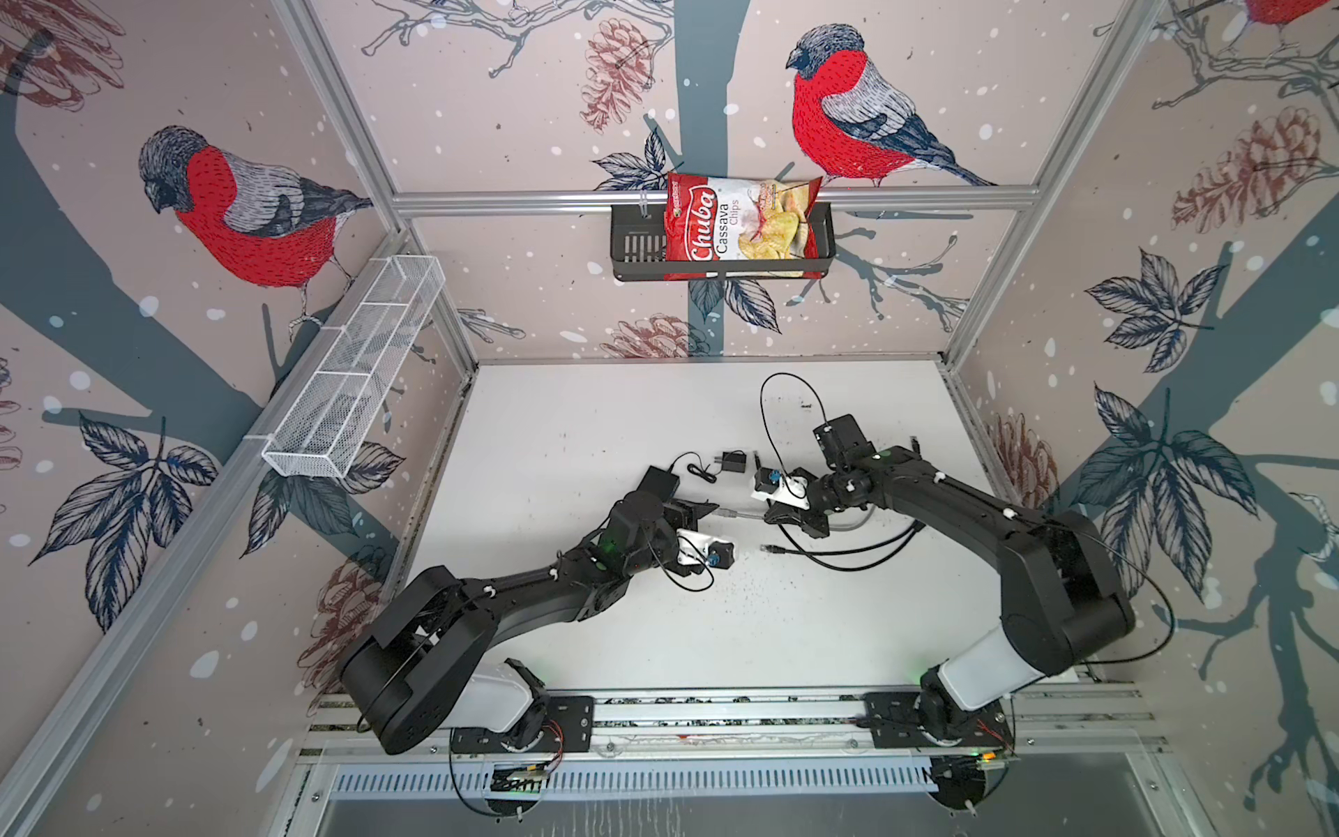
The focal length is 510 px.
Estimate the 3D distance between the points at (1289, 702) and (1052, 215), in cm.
79.9
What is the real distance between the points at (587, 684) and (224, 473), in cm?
57.4
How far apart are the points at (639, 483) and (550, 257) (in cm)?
51.9
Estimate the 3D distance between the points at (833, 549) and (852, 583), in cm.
6.4
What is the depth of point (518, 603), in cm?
50.7
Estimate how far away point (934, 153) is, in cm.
93.3
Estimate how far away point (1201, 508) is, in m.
0.669
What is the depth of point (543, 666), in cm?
80.3
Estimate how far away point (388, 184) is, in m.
0.930
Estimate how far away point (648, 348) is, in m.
1.280
